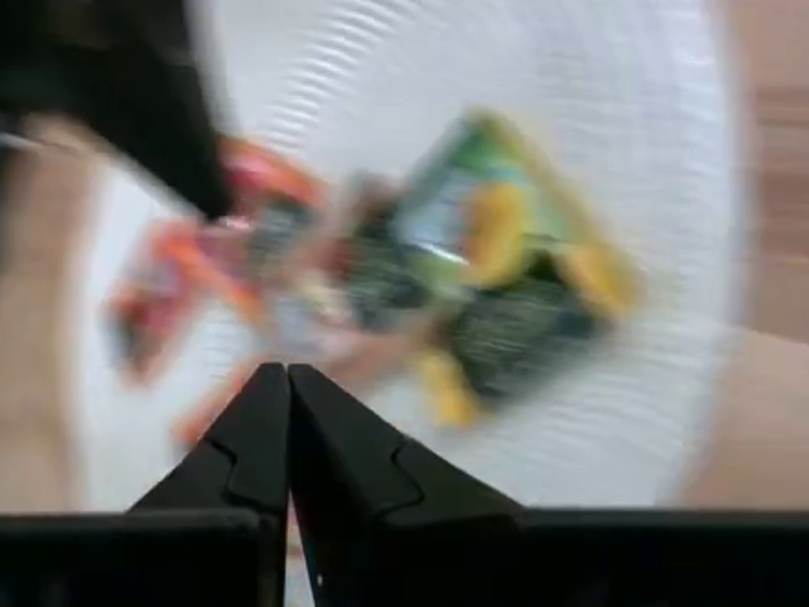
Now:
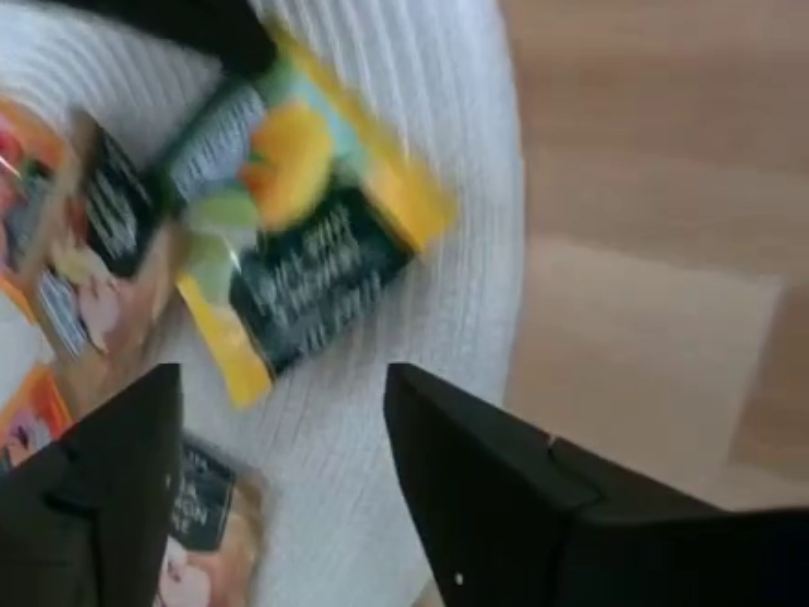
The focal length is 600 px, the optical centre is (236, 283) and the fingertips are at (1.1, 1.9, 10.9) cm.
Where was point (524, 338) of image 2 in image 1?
[722, 422]
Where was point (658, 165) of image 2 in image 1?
out of view
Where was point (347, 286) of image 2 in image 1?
[547, 345]
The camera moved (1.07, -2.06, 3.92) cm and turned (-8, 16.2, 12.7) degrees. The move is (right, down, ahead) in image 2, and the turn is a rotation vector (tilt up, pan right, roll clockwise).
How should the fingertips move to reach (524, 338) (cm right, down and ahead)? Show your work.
In image 1: (722, 422)
Lens distortion: small
Corrected for the turn = (722, 422) rotated by (8, -16.2, -12.7) degrees = (492, 247)
Shift in y = 247 - 338 = -91 px
Pixels from centre = 247 - 283 = -36 px
Depth = (focal length * move down - pixels from centre * move ahead) / shift = (600 * (-2.06) - (-36) * 3.92) / (-91) = (-1236 - (-141.12)) / (-91) = -1094.88 / (-91) = 12.0 cm
Right of the camera = (x - centre x) * depth / focal length = (524 - 236) * 12.0 / 600 = 5.8 cm
Down from the camera = (y - centre y) * depth / focal length = (338 - 283) * 12.0 / 600 = 1.1 cm
From the fingertips = (right, down, depth) - fingertips = (5.8, 1.1, 12.0) - (1.1, 1.9, 10.9) = (4.7, -0.8, 1.1) cm
Between the fingers? maybe
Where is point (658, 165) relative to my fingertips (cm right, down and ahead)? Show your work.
In image 1: out of view, so can't triangulate
Depth by eye ≈ 10.3 cm
Right of the camera = (x - centre x) * depth / focal length = (658 - 236) * 10.3 / 600 = 7.2 cm
Down from the camera = (y - centre y) * depth / focal length = (165 - 283) * 10.3 / 600 = -2.0 cm
From the fingertips = (right, down, depth) - fingertips = (7.2, -2.0, 10.3) - (1.1, 1.9, 10.9) = (6.1, -3.9, -0.6) cm
Between the fingers? no
